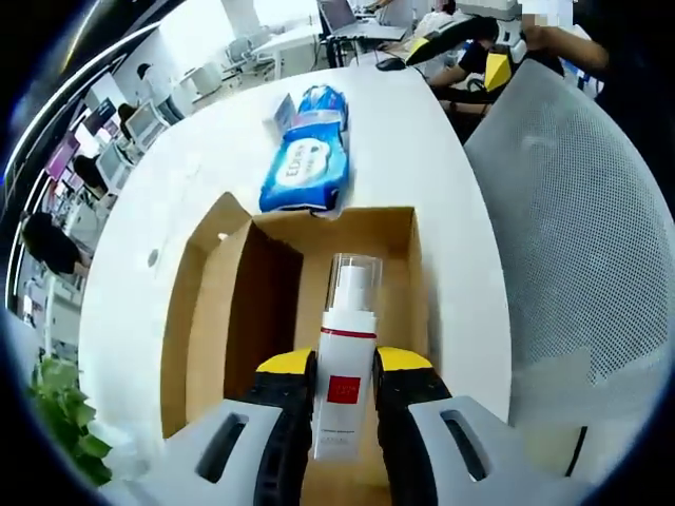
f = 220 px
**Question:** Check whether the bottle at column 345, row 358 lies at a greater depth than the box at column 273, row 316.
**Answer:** no

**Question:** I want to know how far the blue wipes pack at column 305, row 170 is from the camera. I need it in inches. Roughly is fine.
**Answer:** 12 in

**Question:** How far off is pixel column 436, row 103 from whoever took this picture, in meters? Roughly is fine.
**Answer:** 0.40 m

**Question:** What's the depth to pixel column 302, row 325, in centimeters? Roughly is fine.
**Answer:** 24 cm

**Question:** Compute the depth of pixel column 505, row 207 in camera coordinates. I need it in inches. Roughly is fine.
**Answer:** 10 in

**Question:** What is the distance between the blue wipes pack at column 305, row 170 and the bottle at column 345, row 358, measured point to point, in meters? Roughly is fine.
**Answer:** 0.27 m

